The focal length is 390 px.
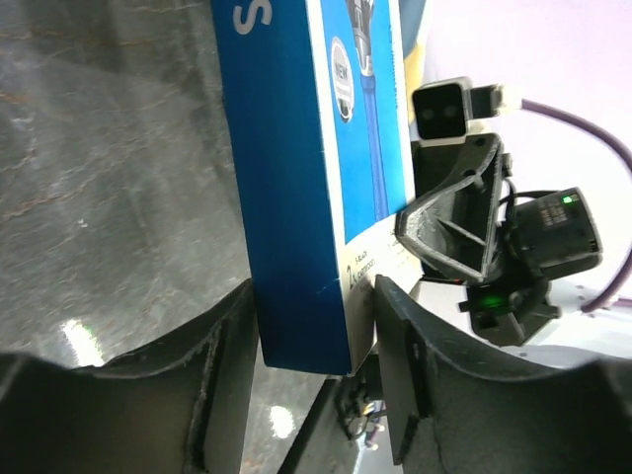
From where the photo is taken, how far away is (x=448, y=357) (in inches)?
2.89

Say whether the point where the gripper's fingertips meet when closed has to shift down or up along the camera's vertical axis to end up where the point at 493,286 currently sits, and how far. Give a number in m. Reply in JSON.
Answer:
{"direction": "down", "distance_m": 0.024}

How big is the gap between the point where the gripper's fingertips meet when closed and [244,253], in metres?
0.18

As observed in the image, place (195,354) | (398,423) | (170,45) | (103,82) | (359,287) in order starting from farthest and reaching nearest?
(170,45), (103,82), (359,287), (398,423), (195,354)

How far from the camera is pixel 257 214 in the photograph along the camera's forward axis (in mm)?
121

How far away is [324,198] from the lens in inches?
4.46

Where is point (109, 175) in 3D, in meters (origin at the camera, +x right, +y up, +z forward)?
(-0.113, 0.034, 0.203)

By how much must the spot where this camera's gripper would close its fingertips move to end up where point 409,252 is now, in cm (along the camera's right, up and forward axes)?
(4.7, 1.1, 5.3)

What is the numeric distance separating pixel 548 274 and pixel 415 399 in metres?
0.29

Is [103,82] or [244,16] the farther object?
[103,82]

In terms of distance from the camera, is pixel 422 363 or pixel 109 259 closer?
pixel 422 363

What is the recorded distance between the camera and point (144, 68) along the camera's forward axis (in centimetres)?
23.9

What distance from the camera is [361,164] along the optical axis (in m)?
0.14

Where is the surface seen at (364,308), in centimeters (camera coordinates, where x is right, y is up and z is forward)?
(1.5, -2.5, 13.8)

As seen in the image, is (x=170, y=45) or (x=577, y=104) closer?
(x=170, y=45)

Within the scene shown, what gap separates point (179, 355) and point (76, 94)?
0.18 m

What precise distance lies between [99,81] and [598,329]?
44.9 centimetres

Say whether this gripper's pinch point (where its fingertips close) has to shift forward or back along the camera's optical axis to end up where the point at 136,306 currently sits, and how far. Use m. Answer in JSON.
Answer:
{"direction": "forward", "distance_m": 0.059}

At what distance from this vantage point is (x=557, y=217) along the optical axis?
0.954 feet

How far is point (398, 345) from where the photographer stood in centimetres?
10.2

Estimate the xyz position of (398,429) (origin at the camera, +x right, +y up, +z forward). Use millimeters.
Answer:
(21, -52, 105)

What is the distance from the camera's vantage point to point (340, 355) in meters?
0.12

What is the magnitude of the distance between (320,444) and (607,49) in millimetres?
733

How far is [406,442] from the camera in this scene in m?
0.10

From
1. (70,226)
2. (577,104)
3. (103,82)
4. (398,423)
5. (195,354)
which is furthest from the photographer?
(577,104)

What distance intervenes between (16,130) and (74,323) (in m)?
0.09

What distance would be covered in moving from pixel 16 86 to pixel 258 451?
0.28 m
